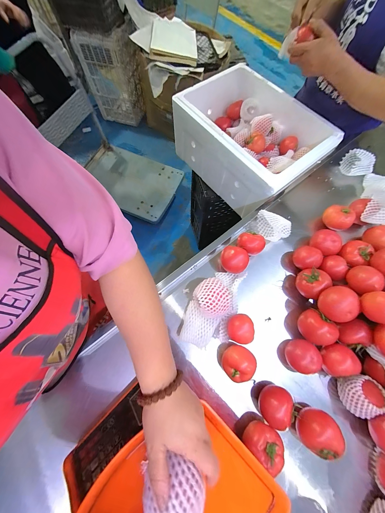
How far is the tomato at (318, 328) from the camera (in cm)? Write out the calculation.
Endpoints: (299, 316), (335, 342)
Real span ≈ 10.1 cm
Span in pixels = √((335 - 299)² + (342 - 316)²) = 44 px
Focal length ≈ 190 px
Distance = focal length × real span / span in pixels = 190 × 10.1 / 44 = 43.6 cm
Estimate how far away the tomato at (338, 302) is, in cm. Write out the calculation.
Endpoints: (317, 304), (360, 304)
Real span ≈ 9.3 cm
Span in pixels = 360 - 317 = 43 px
Distance = focal length × real span / span in pixels = 190 × 9.3 / 43 = 41.1 cm
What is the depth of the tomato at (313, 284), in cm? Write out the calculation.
Endpoints: (300, 293), (324, 271)
Real span ≈ 8.1 cm
Span in pixels = √((324 - 300)² + (293 - 271)²) = 33 px
Distance = focal length × real span / span in pixels = 190 × 8.1 / 33 = 46.6 cm
